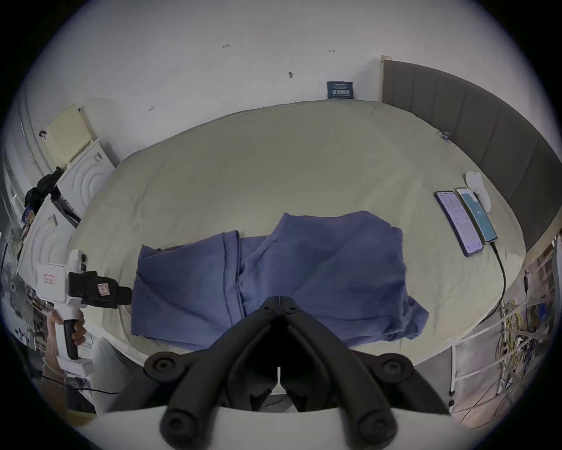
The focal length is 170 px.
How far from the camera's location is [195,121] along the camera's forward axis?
890 mm

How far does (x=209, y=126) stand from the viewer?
777 millimetres

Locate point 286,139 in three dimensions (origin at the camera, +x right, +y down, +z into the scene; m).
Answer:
(0.018, -0.265, 0.469)

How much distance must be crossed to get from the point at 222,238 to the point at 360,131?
20.30 inches

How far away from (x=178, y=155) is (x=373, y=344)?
0.81 m

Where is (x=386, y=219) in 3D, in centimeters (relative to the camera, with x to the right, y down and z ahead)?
(18.3, -1.0, 25.3)

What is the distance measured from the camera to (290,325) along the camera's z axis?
0.223ft

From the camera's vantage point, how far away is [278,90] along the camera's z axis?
80.2 centimetres

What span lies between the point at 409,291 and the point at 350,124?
560mm

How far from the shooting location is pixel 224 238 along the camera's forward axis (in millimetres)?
266

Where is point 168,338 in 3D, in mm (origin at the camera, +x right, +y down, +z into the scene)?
(-160, 161, 165)

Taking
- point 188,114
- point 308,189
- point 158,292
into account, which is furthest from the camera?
point 188,114

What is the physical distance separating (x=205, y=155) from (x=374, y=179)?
1.689 feet

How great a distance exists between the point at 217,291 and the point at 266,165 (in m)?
0.30

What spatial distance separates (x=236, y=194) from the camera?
342mm

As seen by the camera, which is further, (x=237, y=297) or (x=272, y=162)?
(x=272, y=162)

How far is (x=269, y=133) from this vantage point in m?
0.52

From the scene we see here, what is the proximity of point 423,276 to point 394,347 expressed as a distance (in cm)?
11.5

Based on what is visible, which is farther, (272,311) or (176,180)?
(176,180)

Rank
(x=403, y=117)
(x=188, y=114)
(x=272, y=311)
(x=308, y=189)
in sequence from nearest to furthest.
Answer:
1. (x=272, y=311)
2. (x=308, y=189)
3. (x=403, y=117)
4. (x=188, y=114)

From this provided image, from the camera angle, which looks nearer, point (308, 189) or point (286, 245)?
point (286, 245)

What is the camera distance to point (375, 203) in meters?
0.28

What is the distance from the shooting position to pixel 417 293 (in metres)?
0.17
